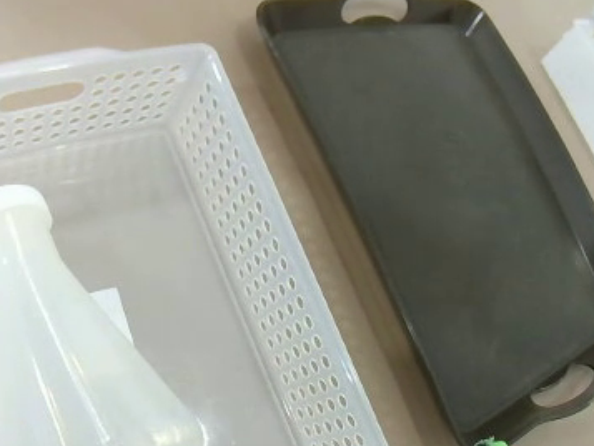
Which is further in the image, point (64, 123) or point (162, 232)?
point (162, 232)

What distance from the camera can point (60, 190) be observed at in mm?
358

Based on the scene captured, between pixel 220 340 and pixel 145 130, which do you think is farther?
pixel 145 130

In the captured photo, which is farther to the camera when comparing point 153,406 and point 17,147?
point 17,147

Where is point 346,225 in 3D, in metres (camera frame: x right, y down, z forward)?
(0.037, 0.001, 0.444)

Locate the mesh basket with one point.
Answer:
(308, 393)

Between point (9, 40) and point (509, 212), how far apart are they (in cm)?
43.8

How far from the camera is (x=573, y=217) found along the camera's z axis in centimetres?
55.6

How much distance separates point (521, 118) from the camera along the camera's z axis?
58.1 centimetres

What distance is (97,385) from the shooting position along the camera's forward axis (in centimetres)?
25.6

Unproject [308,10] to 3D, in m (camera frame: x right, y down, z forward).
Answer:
(0.011, -0.182, 0.496)

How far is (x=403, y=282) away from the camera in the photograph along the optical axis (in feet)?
1.450

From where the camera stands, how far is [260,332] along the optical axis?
37.1cm

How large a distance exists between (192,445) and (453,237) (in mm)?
292

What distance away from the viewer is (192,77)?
368mm

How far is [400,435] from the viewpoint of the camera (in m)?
0.392

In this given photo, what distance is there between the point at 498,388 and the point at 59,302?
0.334 metres

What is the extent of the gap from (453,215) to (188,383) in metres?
0.264
